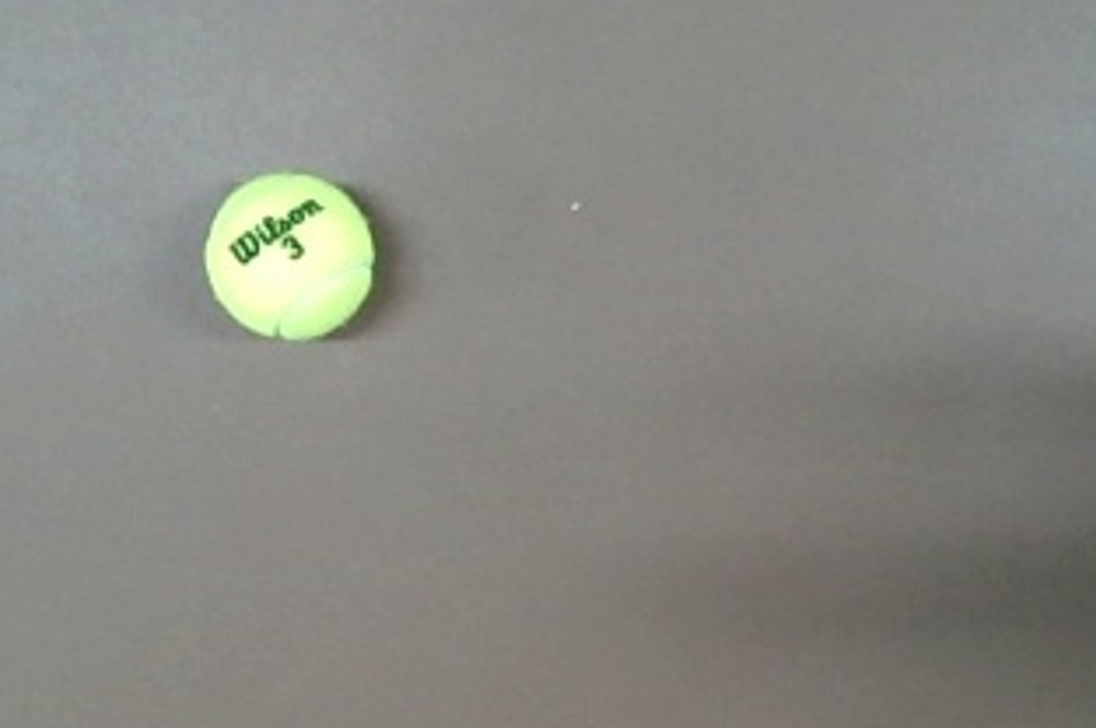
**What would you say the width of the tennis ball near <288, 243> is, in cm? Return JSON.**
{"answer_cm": 6.6}

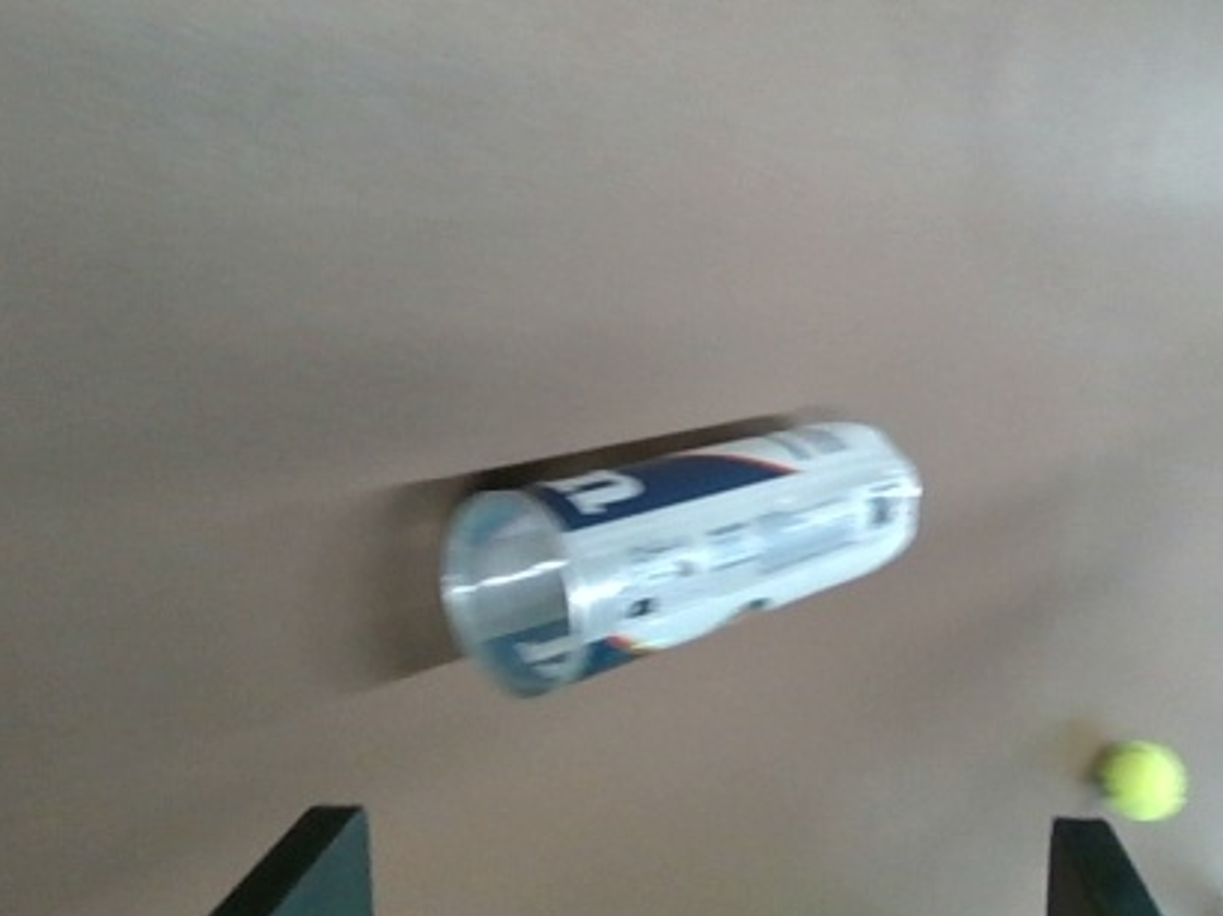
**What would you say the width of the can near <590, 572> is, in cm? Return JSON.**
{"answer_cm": 7.0}

